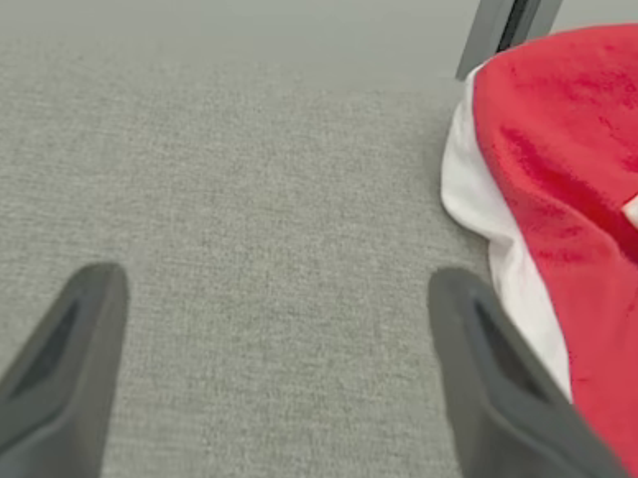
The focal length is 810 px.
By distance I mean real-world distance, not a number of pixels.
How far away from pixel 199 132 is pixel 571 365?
16.3cm

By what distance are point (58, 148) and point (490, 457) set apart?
229mm

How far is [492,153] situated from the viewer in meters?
0.27

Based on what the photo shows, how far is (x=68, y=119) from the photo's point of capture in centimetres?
29.7

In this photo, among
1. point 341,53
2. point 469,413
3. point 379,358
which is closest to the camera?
point 469,413

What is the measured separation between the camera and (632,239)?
263mm

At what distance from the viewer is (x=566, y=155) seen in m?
0.28

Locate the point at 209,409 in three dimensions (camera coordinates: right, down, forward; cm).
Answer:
(-2.6, 4.2, 19.6)

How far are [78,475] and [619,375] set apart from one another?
173 mm

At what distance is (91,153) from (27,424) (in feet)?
0.70

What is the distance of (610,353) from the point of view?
0.22 m

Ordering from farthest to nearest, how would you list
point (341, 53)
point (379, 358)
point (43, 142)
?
point (341, 53), point (43, 142), point (379, 358)

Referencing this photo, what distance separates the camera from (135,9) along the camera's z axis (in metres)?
0.67

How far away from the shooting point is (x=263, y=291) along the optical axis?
233 millimetres

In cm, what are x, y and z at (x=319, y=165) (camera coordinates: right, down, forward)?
(0.0, -2.7, 29.9)

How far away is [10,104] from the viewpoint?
11.86 inches

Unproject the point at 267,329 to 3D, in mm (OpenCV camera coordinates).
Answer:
(-14, 25, 221)

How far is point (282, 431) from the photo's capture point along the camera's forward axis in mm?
195

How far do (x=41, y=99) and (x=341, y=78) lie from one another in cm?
13.6

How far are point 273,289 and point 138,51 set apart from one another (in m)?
0.18

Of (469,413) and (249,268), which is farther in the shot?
(249,268)

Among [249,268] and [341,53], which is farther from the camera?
[341,53]
